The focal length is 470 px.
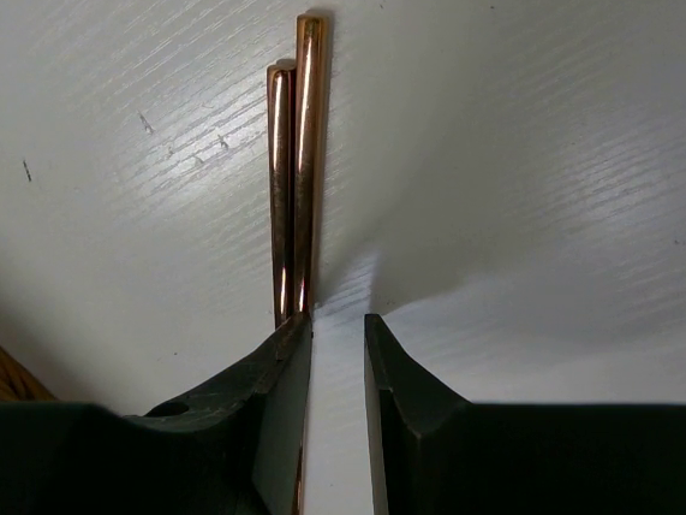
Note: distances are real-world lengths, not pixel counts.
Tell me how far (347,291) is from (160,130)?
0.07 m

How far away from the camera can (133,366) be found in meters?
0.19

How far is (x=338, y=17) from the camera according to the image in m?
0.11

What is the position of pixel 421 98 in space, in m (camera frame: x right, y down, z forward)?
(0.020, -0.040, 0.118)

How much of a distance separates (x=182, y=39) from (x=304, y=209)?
0.05 meters

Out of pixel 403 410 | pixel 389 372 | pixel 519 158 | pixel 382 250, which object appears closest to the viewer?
pixel 403 410

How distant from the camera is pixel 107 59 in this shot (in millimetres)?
126

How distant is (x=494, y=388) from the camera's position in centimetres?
16.2

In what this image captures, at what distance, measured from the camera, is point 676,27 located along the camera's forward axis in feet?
0.33

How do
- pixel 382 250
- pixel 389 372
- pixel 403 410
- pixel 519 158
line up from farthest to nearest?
pixel 382 250 → pixel 519 158 → pixel 389 372 → pixel 403 410

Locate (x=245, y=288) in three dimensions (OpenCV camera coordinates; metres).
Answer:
(-0.032, 0.010, 0.157)

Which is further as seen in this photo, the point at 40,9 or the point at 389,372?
the point at 40,9

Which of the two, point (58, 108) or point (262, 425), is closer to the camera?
point (262, 425)

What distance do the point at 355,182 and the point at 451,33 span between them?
1.75 inches

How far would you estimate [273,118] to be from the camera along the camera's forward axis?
0.403ft

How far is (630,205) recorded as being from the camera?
12.3cm

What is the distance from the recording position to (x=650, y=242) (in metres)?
0.13

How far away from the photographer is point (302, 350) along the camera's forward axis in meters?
0.14

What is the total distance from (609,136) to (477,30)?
42 millimetres

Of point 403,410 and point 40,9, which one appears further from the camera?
point 40,9

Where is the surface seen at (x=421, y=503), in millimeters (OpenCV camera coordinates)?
(9, 29, 54)

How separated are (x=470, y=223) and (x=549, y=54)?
46mm

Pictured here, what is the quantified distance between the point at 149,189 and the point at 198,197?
1.6cm
